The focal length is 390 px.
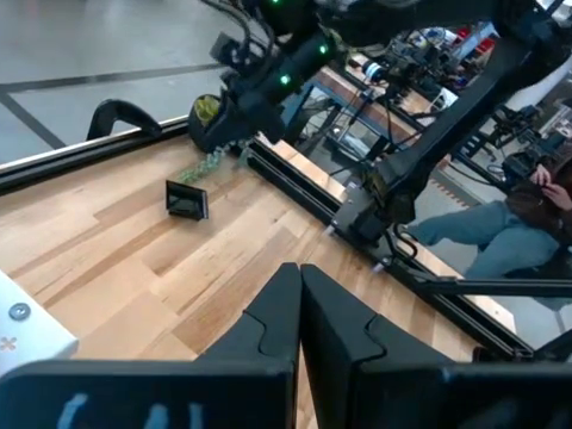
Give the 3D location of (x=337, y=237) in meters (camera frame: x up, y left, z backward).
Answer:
(-0.042, -0.092, -0.697)

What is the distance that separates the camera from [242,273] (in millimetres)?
509

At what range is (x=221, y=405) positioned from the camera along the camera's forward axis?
0.035m

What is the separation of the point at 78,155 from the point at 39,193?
0.083 m

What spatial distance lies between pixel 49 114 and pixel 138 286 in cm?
191.5

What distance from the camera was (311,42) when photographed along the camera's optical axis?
469 mm

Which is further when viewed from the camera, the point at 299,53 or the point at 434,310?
the point at 434,310

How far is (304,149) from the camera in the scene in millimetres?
2863

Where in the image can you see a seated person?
(564,197)

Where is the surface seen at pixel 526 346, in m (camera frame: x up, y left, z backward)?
(-0.237, -0.431, -0.706)

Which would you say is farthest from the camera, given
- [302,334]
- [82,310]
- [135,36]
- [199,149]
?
[135,36]

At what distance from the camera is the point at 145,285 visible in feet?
1.374

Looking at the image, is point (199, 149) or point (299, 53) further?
point (199, 149)

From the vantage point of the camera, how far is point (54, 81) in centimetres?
214.0

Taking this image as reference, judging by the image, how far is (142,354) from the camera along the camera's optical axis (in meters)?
0.360

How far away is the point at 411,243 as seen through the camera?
2.414 ft

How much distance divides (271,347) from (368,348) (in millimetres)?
16

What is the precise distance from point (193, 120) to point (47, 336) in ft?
1.695
